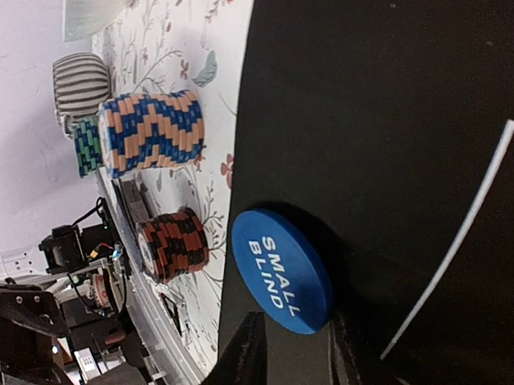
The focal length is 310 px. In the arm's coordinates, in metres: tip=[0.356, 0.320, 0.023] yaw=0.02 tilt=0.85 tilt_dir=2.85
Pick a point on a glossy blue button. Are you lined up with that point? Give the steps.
Glossy blue button: at (284, 275)
Spot straight below the gripper: (300, 321)
Error right in the picture ≈ -0.006 m
Error up in the picture ≈ 0.018 m
Picture right, in the arm's axes = (cos(yaw), sin(yaw)) = (cos(0.02), sin(0.02)) = (1.000, 0.020)
Picture up, in the arm's axes = (-sin(yaw), cos(yaw)) = (-0.020, 1.000)
Move = error right · picture right + error up · picture up = -0.006 · (1.000, 0.020) + 0.018 · (-0.020, 1.000) = (-0.006, 0.018) m
Goal = tip + move = (0.356, 0.320) + (-0.006, 0.018) = (0.350, 0.338) m
Length of the move = √((-0.006)² + 0.018²) = 0.019 m
Lined up (within 0.02 m)? 0.019 < 0.02, so yes
